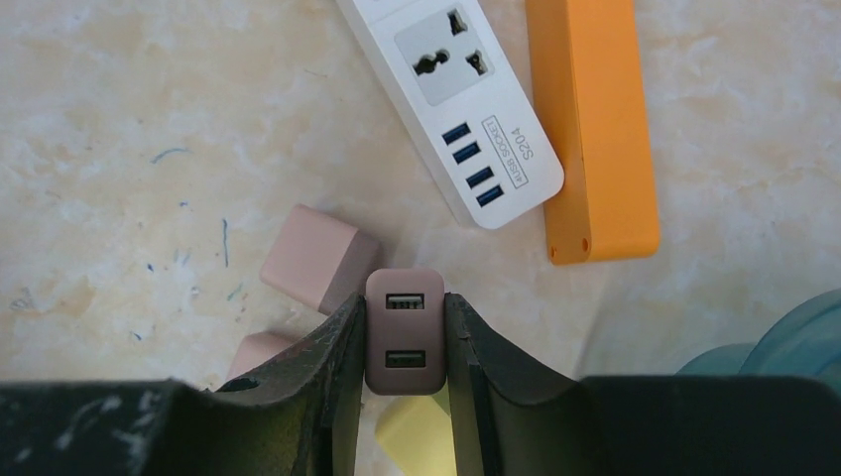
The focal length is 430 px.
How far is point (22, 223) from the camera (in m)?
0.213
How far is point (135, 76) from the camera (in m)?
0.223
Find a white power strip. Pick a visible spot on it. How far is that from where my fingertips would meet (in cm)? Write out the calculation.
Where the fingertips would meet: pixel (409, 300), depth ≈ 14.9 cm
White power strip: pixel (430, 45), depth ≈ 18.4 cm
Ahead = object depth - fingertip depth = 18.4 - 14.9 = 3.5 cm
Right of the fingertips ≈ 0.8 cm
Down from the fingertips ≈ -10.5 cm
Total distance = √(ahead² + right² + down²) = √(3.5² + 0.8² + (-10.5)²) = 11.1 cm
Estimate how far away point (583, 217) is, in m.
0.184
